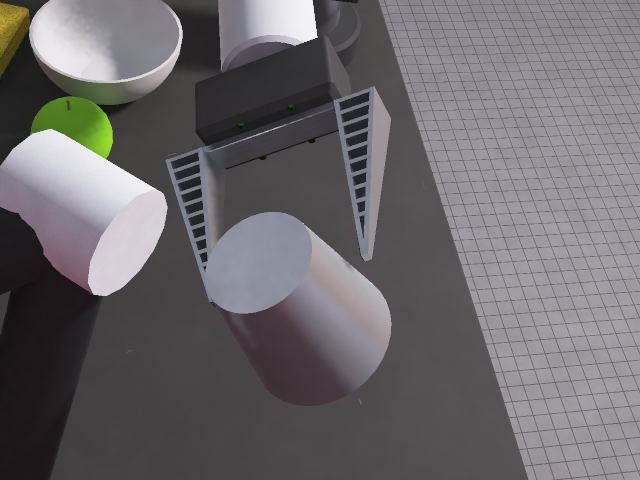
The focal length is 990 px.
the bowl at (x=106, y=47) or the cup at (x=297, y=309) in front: The cup
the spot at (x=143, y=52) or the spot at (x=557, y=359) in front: The spot at (x=143, y=52)
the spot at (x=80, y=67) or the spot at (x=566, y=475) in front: The spot at (x=80, y=67)
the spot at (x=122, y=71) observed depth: 0.94 m
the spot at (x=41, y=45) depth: 0.90 m
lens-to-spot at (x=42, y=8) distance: 0.90 m
